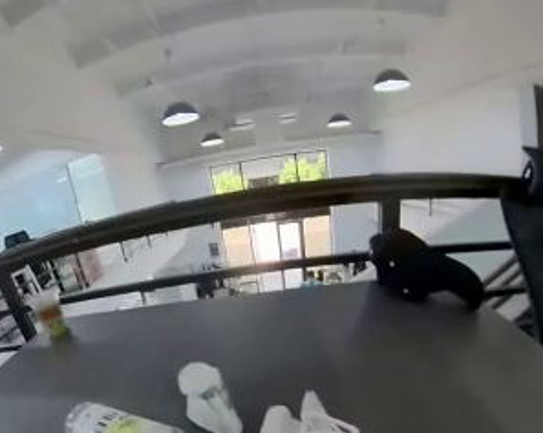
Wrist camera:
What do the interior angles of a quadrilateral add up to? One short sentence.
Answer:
They add up to 360 degrees.
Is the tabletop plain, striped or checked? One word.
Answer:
Plain
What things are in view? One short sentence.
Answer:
There is a grey table with a cup, some white items and a black object on it, with a black railing, hanging lamps, white walls and windows beyond.
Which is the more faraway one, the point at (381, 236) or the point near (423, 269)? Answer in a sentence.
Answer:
The point at (381, 236) is further.
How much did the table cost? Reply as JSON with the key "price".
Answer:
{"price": "can't tell from the photo"}
